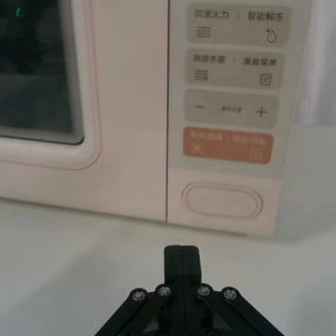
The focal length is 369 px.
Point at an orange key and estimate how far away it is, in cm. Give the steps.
Pixel: (229, 146)
Opposite edges: (183, 141), (271, 149)
Span in the image = √((271 − 183)² + (149 − 141)²) = 88 px
Physical span ≈ 5.8 cm
Depth = focal length × physical span / span in the image = 369 × 5.8 / 88 = 24.3 cm
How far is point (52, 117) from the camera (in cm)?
27.0
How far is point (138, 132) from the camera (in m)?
0.255
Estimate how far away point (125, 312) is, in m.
0.128
